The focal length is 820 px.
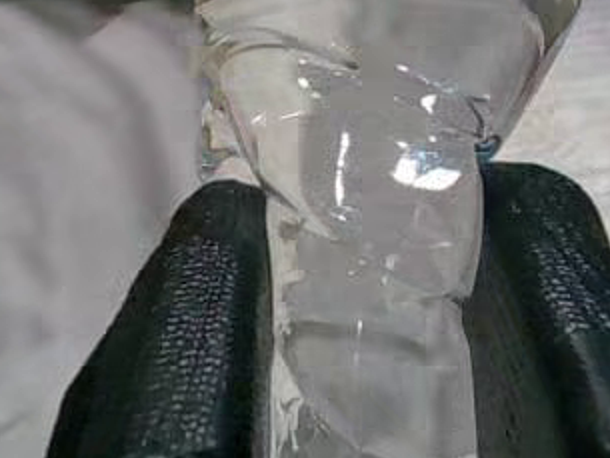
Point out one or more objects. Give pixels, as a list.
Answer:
- clear plastic water bottle [389,63]

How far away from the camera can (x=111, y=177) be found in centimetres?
67.7

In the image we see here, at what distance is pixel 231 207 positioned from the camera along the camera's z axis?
3.53 inches

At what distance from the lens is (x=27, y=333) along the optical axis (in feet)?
1.773

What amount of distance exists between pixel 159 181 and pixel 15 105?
9.87 inches

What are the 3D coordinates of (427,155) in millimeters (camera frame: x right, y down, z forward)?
(14, -9, 94)

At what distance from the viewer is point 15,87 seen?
33.52 inches

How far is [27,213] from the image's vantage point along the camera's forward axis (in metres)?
0.663

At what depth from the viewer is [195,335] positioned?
66 millimetres

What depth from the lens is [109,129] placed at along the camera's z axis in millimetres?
750

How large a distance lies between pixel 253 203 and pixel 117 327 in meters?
0.026

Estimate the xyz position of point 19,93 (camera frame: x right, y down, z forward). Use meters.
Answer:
(-0.300, -0.142, 0.838)

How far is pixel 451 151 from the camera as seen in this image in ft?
0.308
